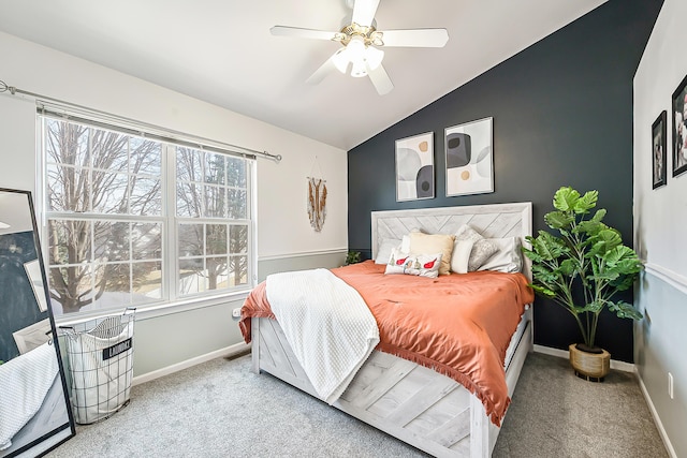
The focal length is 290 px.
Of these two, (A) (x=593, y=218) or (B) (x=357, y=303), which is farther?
(A) (x=593, y=218)

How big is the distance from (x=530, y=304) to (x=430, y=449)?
6.56 ft

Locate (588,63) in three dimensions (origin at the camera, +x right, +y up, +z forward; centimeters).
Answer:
(225, 152, 268)

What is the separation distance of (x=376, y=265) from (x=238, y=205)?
172 centimetres

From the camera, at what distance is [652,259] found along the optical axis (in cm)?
195

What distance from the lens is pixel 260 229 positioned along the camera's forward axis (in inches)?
130

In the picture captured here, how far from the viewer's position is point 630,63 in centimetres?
250

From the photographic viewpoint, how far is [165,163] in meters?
2.60

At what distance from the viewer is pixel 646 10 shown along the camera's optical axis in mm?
2418

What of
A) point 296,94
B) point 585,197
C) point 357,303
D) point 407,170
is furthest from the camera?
point 407,170

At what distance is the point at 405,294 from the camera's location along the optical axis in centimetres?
193

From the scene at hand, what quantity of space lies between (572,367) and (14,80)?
4633mm

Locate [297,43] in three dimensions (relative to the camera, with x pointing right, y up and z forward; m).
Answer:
(-0.37, 1.51, 2.37)

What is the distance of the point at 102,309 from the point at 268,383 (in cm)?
141

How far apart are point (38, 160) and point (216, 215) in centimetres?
131

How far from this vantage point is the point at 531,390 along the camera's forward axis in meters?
2.18

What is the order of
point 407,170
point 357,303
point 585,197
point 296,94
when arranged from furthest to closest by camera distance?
point 407,170 > point 296,94 > point 585,197 > point 357,303

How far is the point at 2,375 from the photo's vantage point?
1552mm

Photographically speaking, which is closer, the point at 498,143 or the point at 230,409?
the point at 230,409

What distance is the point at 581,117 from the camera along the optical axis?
2715 mm

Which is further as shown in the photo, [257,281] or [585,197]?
[257,281]

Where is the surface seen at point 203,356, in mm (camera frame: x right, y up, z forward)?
(-1314, -1198, 2734)

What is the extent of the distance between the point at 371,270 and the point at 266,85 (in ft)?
6.95
